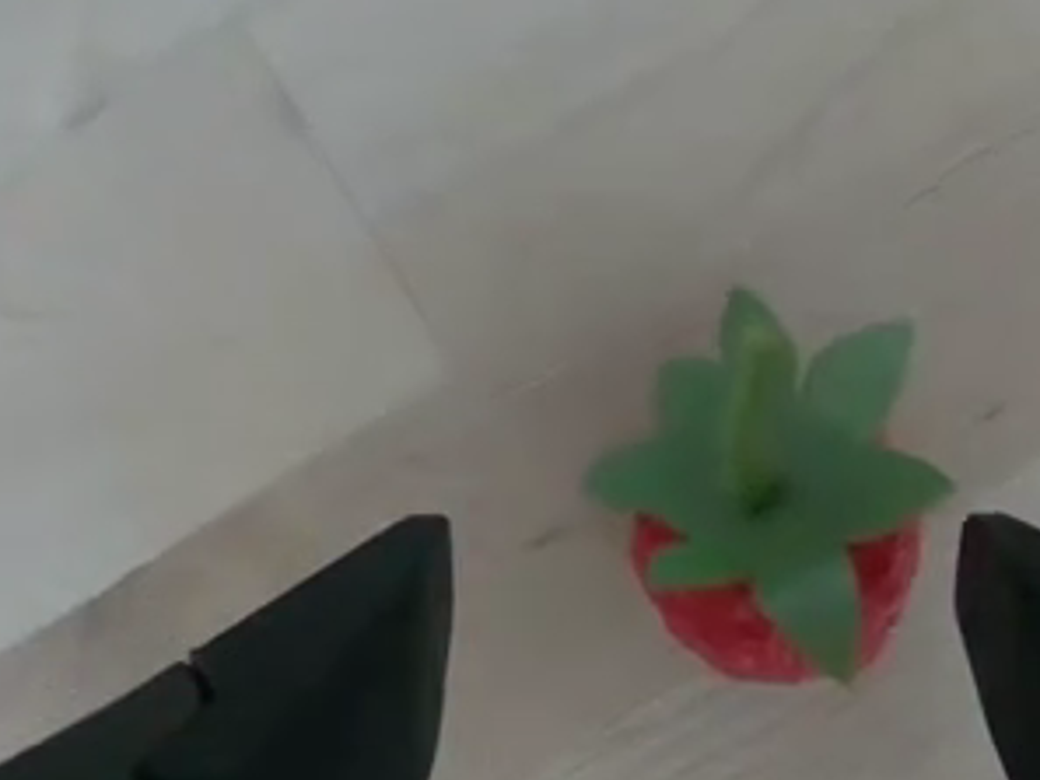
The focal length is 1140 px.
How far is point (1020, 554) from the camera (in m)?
0.095
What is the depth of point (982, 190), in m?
0.140
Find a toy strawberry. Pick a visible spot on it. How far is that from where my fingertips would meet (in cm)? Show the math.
Where the fingertips would meet: pixel (716, 574), depth ~ 11.0 cm
Toy strawberry: pixel (779, 505), depth ~ 12.0 cm
Forward = object depth - fingertip depth = 12.0 - 11.0 = 1.0 cm
Right of the fingertips ~ 0.8 cm
Down from the fingertips ~ -0.5 cm
Total distance = sqrt(forward**2 + right**2 + down**2) = sqrt(1.0**2 + 0.8**2 + (-0.5)**2) = 1.4 cm
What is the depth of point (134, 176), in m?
0.131
